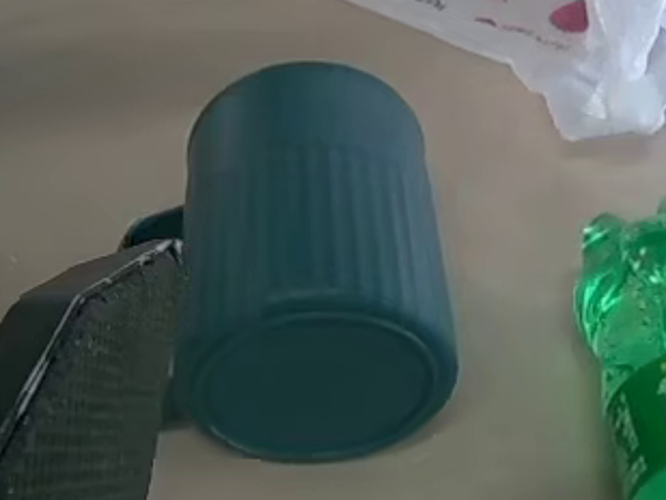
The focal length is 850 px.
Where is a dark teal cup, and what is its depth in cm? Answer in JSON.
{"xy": [315, 354], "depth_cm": 21.8}
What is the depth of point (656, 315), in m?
0.253
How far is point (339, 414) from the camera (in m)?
0.232
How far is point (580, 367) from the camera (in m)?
0.271
